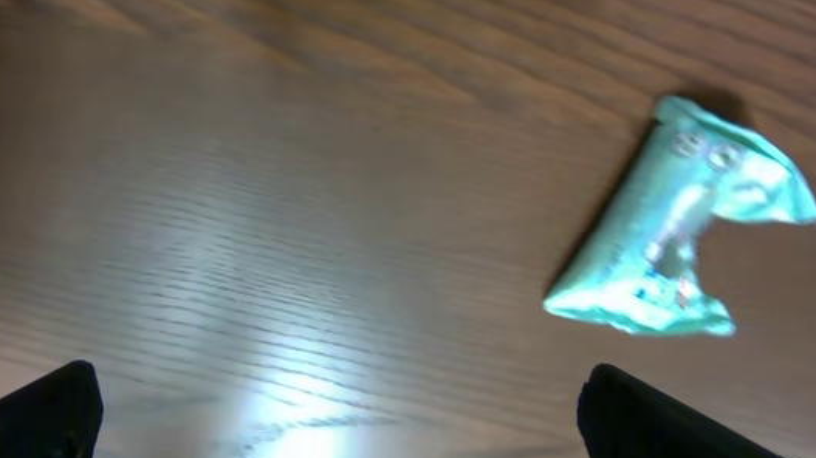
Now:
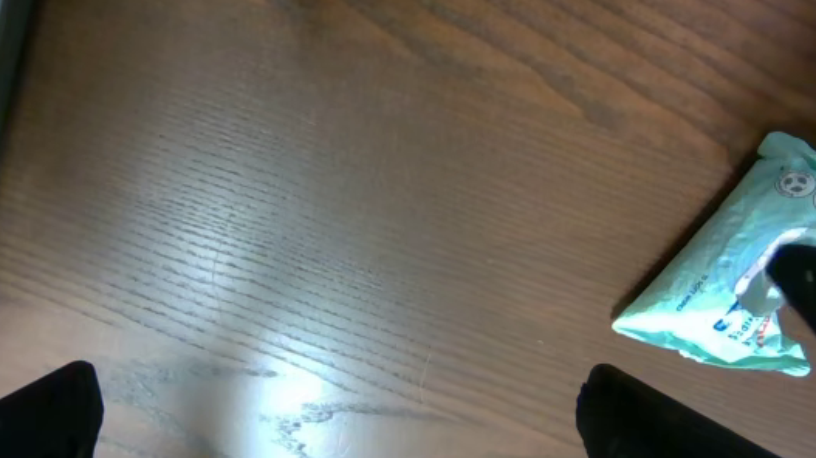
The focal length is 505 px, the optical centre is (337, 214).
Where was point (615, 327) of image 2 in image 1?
[547, 308]
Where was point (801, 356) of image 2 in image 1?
[723, 313]
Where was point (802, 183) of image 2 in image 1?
[693, 143]
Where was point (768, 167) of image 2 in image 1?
[664, 132]
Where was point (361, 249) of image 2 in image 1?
[282, 263]
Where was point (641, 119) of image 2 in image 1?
[537, 100]
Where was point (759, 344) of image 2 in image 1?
[682, 306]
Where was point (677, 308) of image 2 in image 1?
[598, 281]
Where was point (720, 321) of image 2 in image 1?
[640, 288]
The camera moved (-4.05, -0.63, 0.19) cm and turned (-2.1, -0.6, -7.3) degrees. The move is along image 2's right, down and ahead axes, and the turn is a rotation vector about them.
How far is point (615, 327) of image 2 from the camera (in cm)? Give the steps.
In image 1: (547, 308)
Lens distortion: small
Corrected for the turn = (547, 308) rotated by (2.1, 0.6, 7.3) degrees = (539, 315)
Shift in x = 539 − 615 = -76 px
Pixels from centre = 539 − 337 = 202 px
Depth = (focal length × move right − pixels from centre × move ahead) / shift = (505 × (-4.05) − 202 × 0.19) / (-76) = (-2045.25 − 38.38) / (-76) = -2083.63 / (-76) = 27.4 cm
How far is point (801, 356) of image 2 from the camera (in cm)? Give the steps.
In image 1: (723, 313)
Lens distortion: small
Corrected for the turn = (723, 313) rotated by (2.1, 0.6, 7.3) degrees = (714, 343)
Shift in x = 714 − 801 = -87 px
Pixels from centre = 714 − 337 = 377 px
Depth = (focal length × move right − pixels from centre × move ahead) / shift = (505 × (-4.05) − 377 × 0.19) / (-87) = (-2045.25 − 71.63) / (-87) = -2116.88 / (-87) = 24.3 cm
